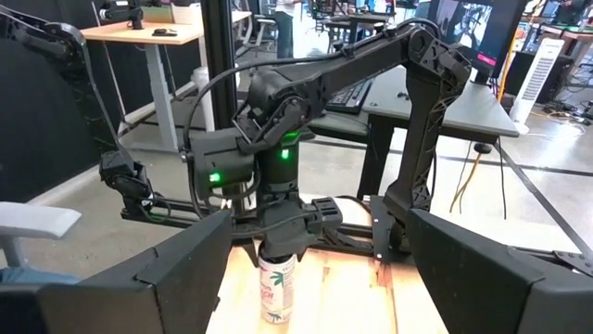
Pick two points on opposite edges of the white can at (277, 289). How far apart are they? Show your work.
Physical size ≈ 5.4 cm
Edge pixels: (259, 289), (294, 289)
Size in the image = 294 - 259 = 35 px
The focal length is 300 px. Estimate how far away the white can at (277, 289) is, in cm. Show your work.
Depth = focal length × physical size / size in the image = 300 × 5.4 / 35 = 46.3 cm
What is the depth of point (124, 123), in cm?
294.0
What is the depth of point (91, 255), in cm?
163.8
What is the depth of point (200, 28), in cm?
223.4
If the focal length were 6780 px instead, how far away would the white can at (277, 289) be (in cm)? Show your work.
Depth = focal length × physical size / size in the image = 6780 × 5.4 / 35 = 1046.1 cm
